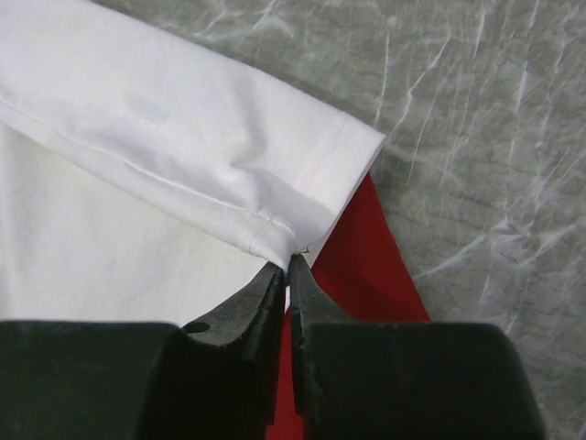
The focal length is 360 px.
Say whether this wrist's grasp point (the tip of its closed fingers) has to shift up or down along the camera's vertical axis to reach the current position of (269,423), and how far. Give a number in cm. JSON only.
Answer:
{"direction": "down", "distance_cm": 2.9}

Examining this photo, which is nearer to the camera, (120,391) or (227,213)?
(120,391)

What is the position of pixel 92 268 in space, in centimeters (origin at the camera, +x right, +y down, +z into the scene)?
(-11.4, 2.8, 19.6)

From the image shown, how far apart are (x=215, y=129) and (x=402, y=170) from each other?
0.333 feet

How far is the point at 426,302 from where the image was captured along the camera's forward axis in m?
0.198

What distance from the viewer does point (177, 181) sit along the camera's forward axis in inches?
6.96

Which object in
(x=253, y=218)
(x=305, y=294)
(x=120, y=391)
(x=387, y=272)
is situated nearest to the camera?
(x=120, y=391)

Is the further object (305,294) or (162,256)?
(162,256)

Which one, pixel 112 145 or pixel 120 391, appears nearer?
pixel 120 391

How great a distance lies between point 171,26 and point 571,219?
24.8cm

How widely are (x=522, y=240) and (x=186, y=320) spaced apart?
185 millimetres

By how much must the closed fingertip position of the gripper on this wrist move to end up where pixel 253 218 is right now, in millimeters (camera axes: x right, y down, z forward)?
(-16, -18, 13)

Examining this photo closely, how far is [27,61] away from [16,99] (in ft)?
0.071

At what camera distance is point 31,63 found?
0.196 metres

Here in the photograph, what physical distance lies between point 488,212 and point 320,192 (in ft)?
0.317

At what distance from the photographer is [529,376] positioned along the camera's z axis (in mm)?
193

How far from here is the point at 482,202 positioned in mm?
194

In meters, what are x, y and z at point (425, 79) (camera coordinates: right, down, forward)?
(0.069, -0.076, 0.195)

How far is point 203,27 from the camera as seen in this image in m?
0.207

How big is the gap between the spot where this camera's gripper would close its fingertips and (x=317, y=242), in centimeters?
2.2

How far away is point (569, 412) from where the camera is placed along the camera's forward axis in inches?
7.55

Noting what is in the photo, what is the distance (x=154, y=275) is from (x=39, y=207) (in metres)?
0.079

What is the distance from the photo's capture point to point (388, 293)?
18.2cm

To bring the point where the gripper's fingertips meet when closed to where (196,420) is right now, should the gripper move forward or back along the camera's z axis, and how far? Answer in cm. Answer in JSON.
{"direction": "back", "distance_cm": 11.1}

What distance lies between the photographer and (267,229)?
157 mm

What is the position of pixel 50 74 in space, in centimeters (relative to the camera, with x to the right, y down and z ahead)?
(-13.6, -7.8, 19.5)

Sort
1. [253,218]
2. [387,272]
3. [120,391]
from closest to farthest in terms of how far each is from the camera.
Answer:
[120,391], [253,218], [387,272]
